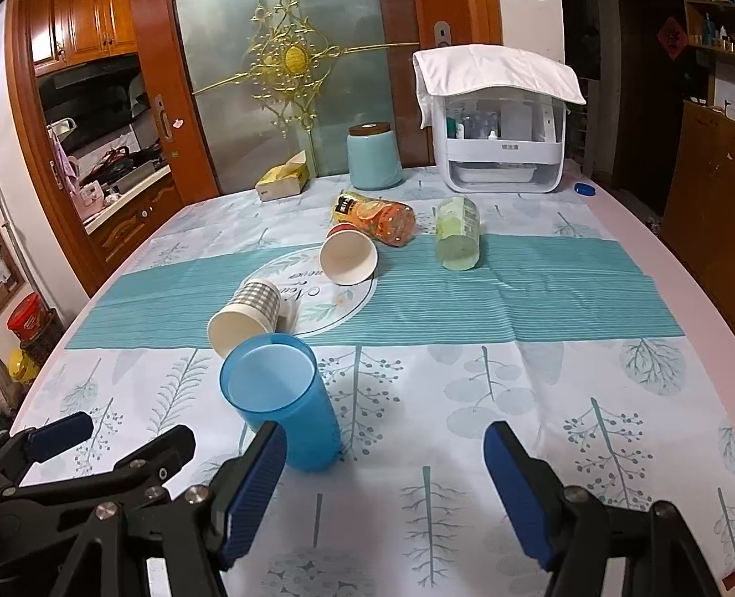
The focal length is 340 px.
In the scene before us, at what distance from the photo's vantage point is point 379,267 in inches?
17.96

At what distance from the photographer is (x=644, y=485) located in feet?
0.567

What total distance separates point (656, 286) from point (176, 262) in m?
0.823

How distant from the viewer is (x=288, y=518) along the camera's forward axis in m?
0.213

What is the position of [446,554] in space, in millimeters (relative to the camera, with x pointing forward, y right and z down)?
(178, 52, 173)

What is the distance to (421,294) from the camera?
1.312 feet

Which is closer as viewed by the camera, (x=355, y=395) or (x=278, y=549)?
(x=278, y=549)

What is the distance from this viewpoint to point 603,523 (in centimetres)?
5.3

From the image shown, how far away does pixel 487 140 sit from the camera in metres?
0.538

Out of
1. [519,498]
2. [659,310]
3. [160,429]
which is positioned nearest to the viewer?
[519,498]

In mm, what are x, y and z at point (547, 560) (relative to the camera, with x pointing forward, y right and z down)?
(53, 42, 60)

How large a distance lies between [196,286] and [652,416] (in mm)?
625

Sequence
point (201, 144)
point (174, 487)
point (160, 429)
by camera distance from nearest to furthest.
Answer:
point (174, 487)
point (160, 429)
point (201, 144)

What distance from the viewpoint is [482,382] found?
0.950 feet

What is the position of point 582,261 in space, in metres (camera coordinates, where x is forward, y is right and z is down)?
(0.415, 0.305, -0.061)

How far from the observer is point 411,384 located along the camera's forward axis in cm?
30.0

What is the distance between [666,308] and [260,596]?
21.30 inches

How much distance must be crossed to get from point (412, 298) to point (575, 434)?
235mm

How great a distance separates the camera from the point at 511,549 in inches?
6.69

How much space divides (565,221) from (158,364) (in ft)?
2.177

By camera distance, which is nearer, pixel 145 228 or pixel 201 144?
pixel 201 144

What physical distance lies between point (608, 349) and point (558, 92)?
460 mm

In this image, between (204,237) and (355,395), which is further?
(204,237)
